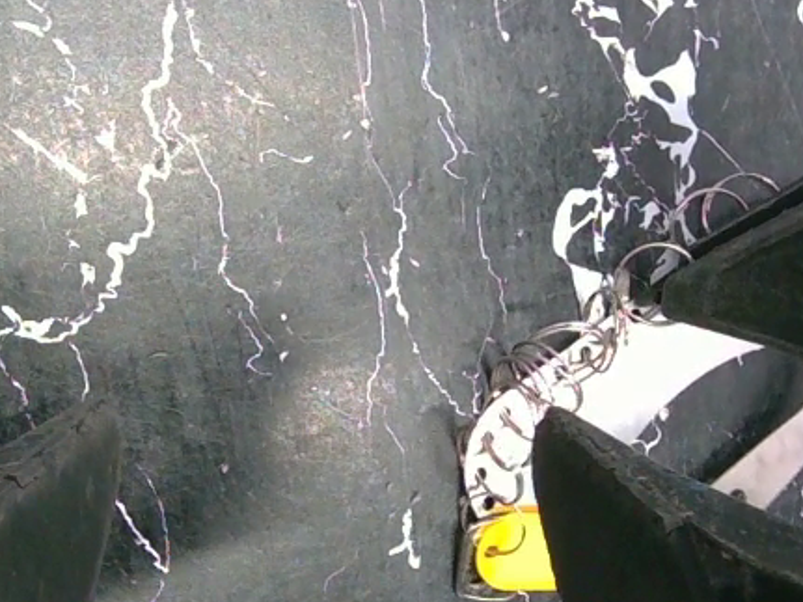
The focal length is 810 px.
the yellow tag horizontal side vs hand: right
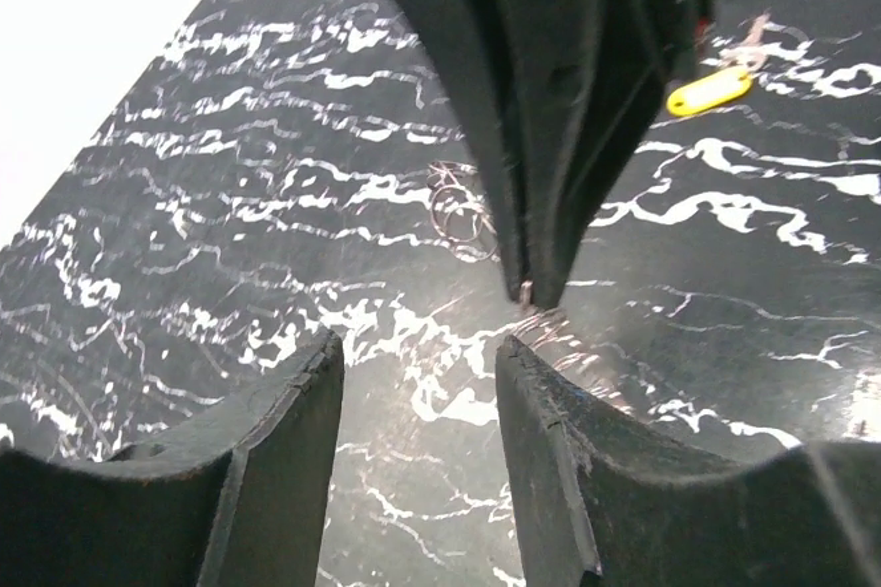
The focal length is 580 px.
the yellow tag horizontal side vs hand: right
